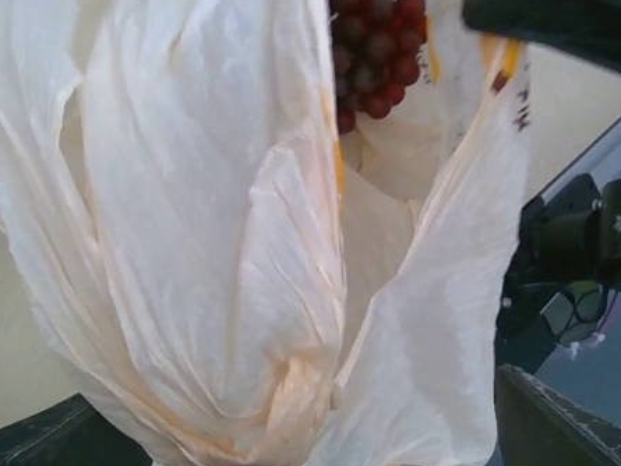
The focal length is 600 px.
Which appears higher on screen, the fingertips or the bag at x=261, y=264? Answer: the bag at x=261, y=264
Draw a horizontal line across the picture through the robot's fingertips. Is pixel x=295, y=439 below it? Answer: yes
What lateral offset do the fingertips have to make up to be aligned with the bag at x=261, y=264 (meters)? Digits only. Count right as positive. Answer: -0.011
